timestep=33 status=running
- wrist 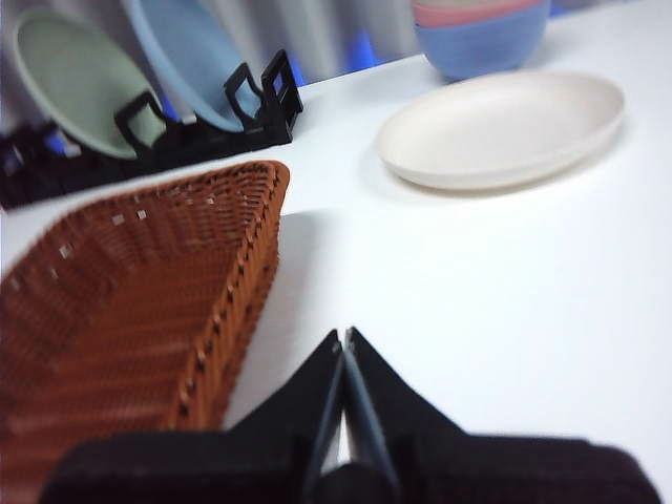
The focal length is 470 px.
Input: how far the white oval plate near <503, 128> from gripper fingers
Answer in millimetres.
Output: 373 mm
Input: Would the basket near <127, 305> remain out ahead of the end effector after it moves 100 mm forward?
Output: yes
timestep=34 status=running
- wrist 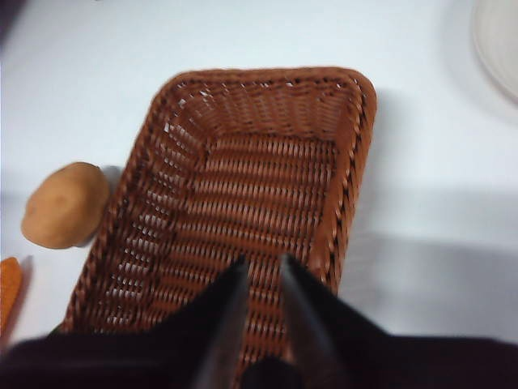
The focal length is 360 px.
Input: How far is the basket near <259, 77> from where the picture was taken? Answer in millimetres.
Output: 291 mm
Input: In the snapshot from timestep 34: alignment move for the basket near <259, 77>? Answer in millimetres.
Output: 5 mm to the left and 53 mm up
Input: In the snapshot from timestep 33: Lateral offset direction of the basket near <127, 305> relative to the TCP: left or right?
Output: left
